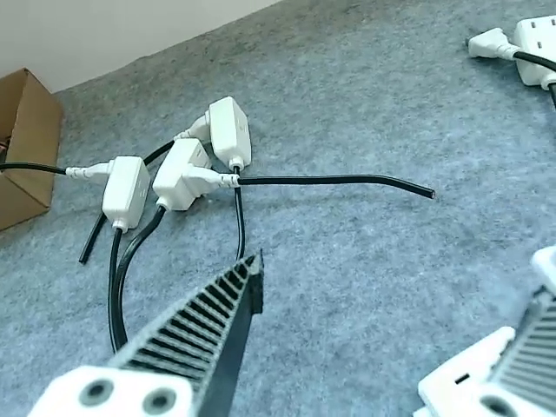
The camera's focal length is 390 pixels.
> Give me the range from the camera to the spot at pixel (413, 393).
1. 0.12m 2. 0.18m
2.
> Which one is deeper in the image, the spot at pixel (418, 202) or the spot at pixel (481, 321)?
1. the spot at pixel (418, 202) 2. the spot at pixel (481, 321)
1.
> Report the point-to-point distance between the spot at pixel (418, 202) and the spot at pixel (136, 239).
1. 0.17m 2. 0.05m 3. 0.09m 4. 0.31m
1.
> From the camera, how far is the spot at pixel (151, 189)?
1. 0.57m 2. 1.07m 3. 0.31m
3.
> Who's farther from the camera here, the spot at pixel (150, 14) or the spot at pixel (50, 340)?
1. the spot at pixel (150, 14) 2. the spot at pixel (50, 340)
1.
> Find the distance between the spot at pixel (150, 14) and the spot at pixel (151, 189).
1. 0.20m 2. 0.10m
1.
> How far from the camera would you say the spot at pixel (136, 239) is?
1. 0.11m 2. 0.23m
2.
